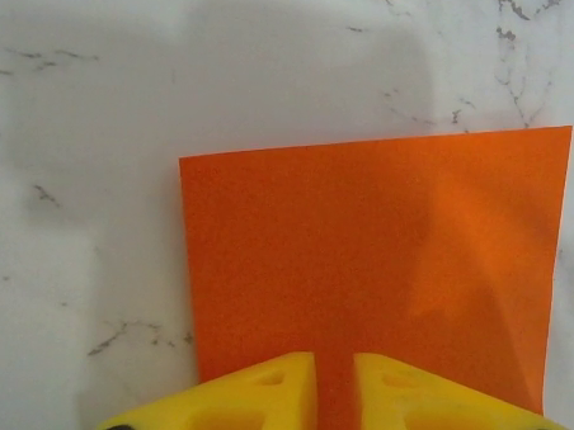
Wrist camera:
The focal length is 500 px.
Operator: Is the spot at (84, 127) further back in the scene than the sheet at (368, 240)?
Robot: no
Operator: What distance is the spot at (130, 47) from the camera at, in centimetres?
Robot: Roughly 7.1 cm.
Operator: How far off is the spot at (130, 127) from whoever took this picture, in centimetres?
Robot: I'd say 7.2 cm.
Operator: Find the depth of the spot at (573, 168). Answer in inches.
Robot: The camera is 5.1 in from the spot at (573, 168).
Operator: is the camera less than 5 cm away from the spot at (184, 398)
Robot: no
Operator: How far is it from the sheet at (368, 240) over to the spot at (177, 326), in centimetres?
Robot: It comes to 3.9 cm.
